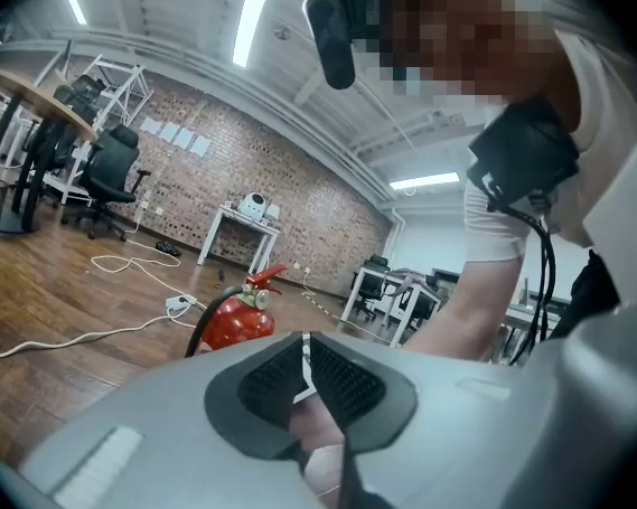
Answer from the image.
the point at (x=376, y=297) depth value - 2.501 m.
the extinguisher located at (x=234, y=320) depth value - 0.208 m.
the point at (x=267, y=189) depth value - 2.303 m.
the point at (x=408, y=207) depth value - 3.031 m.
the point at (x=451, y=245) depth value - 2.710 m.
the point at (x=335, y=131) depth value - 2.484 m.
